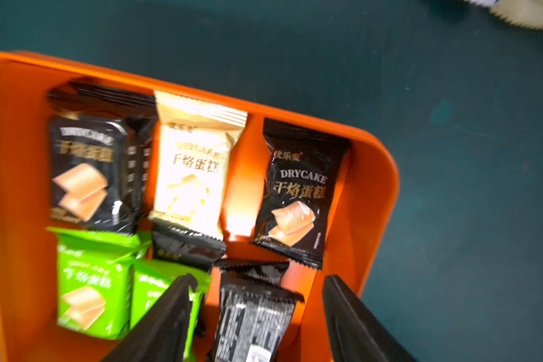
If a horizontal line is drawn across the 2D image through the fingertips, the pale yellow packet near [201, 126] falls above it.
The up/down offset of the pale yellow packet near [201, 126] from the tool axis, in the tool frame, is 0.05 m up.
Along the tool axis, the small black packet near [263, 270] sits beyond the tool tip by 0.04 m.
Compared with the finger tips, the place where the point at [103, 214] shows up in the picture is higher.
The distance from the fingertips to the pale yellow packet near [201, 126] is 0.09 m.
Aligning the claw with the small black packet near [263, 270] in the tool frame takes 0.01 m to the right and 0.03 m down.
